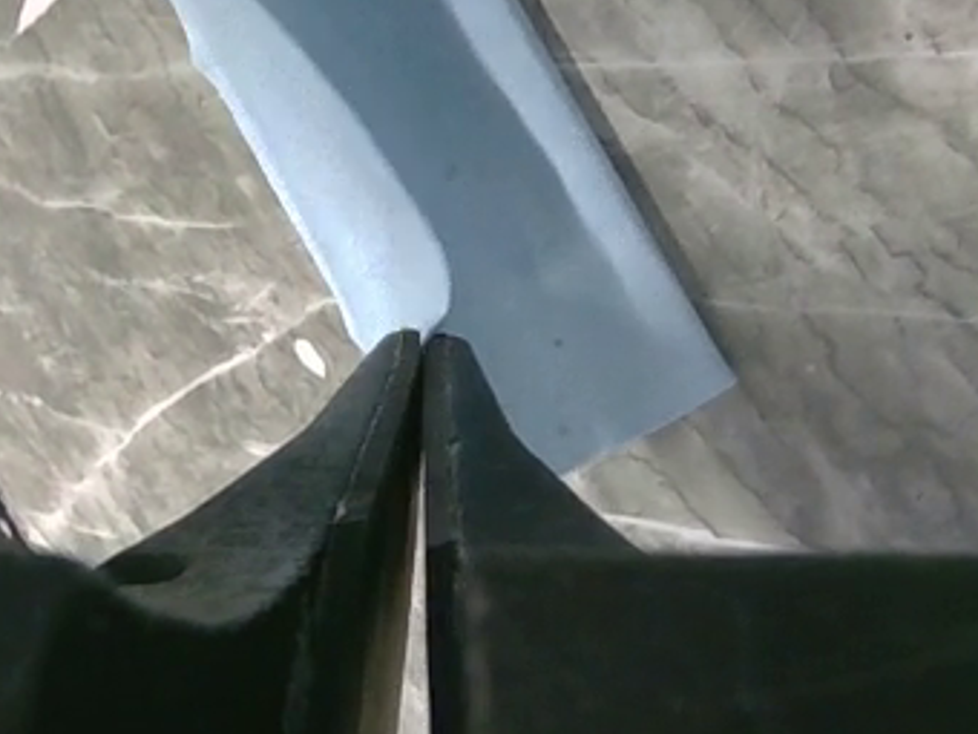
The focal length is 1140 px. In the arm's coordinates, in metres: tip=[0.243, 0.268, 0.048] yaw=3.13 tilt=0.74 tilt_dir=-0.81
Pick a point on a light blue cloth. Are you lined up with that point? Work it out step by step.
Light blue cloth: pixel (435, 168)
Spot straight below the gripper: (549, 269)
Error right in the picture ≈ -0.021 m
Error up in the picture ≈ 0.013 m
Picture right, in the arm's axes = (cos(yaw), sin(yaw)) = (cos(3.13), sin(3.13)) = (-1.000, 0.012)
Picture up, in the arm's axes = (-sin(yaw), cos(yaw)) = (-0.012, -1.000)
Move = error right × picture right + error up × picture up = -0.021 × (-1.000, 0.012) + 0.013 × (-0.012, -1.000) = (0.021, -0.013) m
New position = tip + move = (0.243, 0.268) + (0.021, -0.013) = (0.264, 0.255) m
Distance to move = √(0.021² + (-0.013)²) = 0.025 m
Lined up (within 0.02 m)? 0.025 ≥ 0.02, so no
